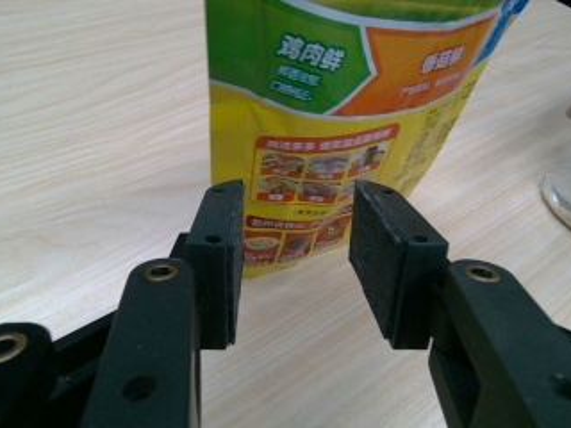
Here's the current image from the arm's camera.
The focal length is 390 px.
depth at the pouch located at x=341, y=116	119 mm.
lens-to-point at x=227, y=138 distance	122 mm.
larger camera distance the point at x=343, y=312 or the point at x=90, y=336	The point at x=343, y=312.
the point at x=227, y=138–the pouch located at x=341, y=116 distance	36 mm.
